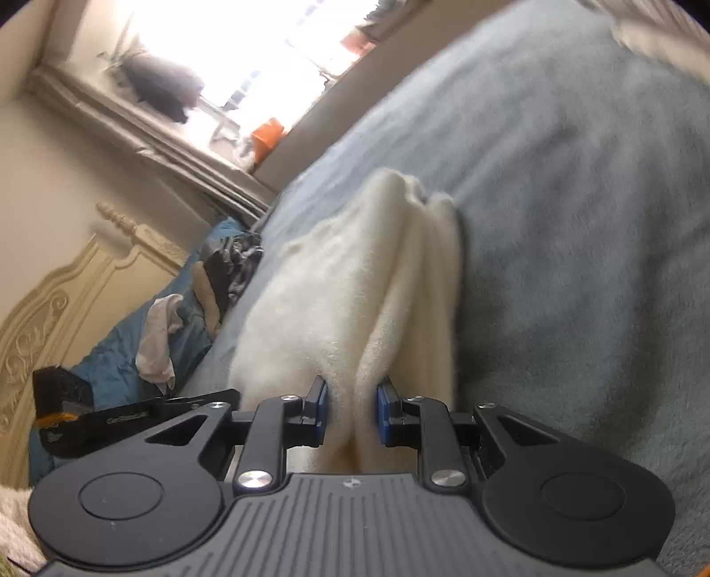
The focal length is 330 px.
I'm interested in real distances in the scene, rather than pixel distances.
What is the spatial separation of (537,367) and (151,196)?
83.96 inches

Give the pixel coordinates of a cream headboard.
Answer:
(67, 302)

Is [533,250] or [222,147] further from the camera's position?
[222,147]

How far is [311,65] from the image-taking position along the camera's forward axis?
6.037 ft

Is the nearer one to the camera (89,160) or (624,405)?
(624,405)

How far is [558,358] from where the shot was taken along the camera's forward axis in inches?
5.06

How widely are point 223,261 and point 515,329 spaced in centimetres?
83.1

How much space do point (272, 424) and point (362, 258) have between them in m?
0.11

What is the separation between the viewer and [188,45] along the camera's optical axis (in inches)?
66.75

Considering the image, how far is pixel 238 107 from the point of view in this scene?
2135 millimetres

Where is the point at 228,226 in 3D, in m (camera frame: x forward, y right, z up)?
(1.374, -0.555, 0.351)

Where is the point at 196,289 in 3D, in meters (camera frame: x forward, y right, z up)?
(0.869, -0.444, 0.045)

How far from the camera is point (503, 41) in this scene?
0.38m

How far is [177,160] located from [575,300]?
2000 mm

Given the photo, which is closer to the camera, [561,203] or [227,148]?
[561,203]

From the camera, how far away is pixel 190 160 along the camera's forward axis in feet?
5.26

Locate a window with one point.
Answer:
(249, 58)

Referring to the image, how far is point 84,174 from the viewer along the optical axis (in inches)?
55.41

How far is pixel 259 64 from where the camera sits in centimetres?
186.1
